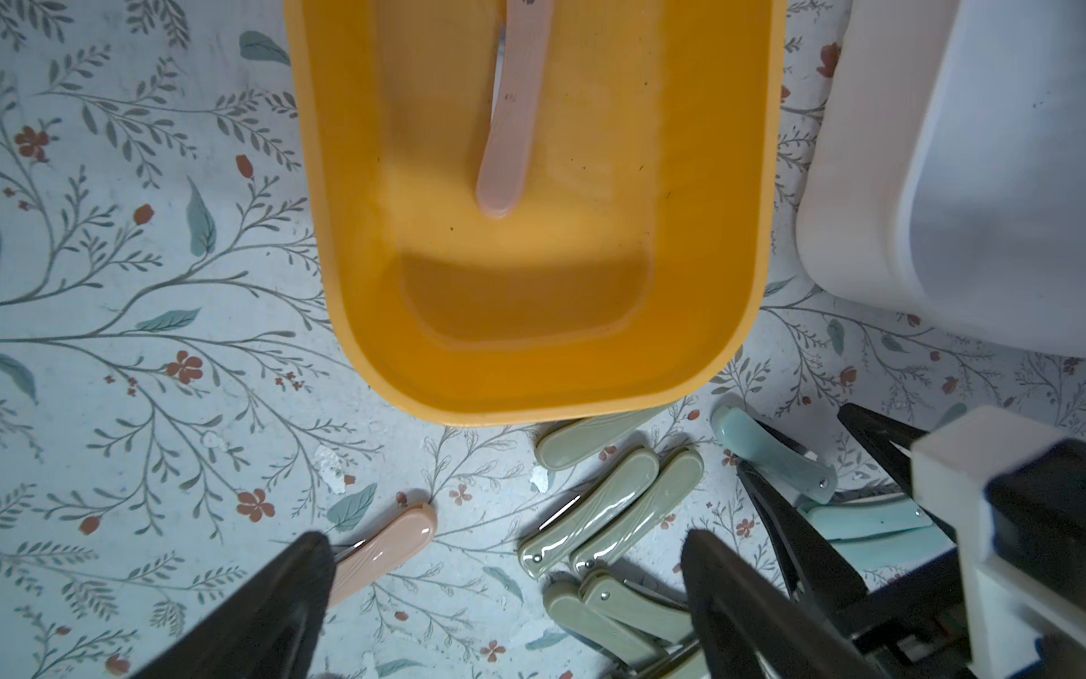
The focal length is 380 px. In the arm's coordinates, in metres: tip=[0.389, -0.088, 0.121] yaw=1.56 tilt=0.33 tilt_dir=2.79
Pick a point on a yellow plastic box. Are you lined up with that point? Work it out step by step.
Yellow plastic box: at (578, 307)
Spot straight below the gripper: (494, 399)
Error right in the image: about 0.045 m
Error up in the image: about 0.047 m
Image right, in the arm's axes = (cos(yaw), sin(yaw)) = (cos(1.56), sin(1.56)) = (0.011, 1.000)
Image up, in the arm's axes = (-sin(yaw), cos(yaw)) = (-1.000, 0.011)
Move = error right * image right + error up * image up = 0.045 * (0.011, 1.000) + 0.047 * (-1.000, 0.011) = (-0.047, 0.046) m
Target = tip + move = (0.389, -0.088) + (-0.047, 0.046) = (0.342, -0.042) m
Distance to move = sqrt((-0.047)^2 + 0.046^2) = 0.066 m
Lined up (within 0.02 m)? 0.066 >= 0.02, so no
